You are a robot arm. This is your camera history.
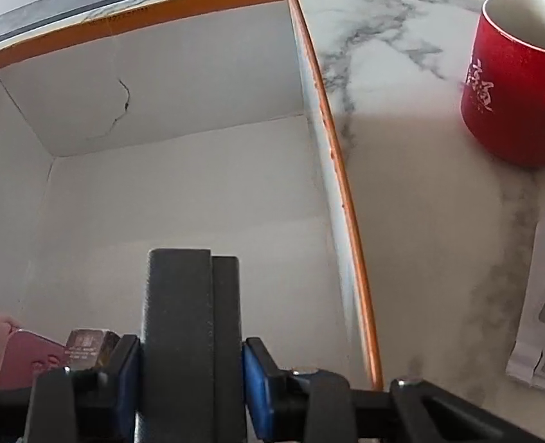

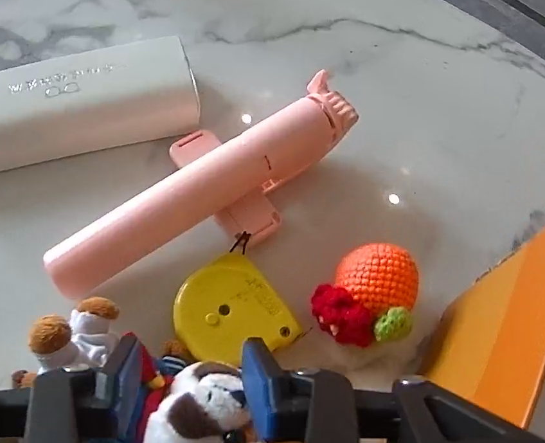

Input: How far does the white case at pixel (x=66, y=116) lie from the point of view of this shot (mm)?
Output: 249 mm.
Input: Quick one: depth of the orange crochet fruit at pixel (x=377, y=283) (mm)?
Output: 215 mm.
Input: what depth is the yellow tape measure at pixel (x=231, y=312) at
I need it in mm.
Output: 217 mm.
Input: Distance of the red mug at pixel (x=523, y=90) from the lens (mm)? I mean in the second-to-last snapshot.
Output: 252 mm.
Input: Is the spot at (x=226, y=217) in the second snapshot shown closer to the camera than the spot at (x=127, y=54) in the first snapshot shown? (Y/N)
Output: Y.
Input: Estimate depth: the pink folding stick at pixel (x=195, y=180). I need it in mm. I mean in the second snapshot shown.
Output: 228 mm.
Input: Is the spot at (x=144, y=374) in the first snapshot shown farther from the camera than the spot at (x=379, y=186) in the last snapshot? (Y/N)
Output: N.
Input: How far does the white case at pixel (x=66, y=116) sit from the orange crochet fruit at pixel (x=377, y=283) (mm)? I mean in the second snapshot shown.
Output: 188 mm.
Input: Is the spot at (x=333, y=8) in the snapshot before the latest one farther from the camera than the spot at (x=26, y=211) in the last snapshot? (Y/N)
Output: Y.
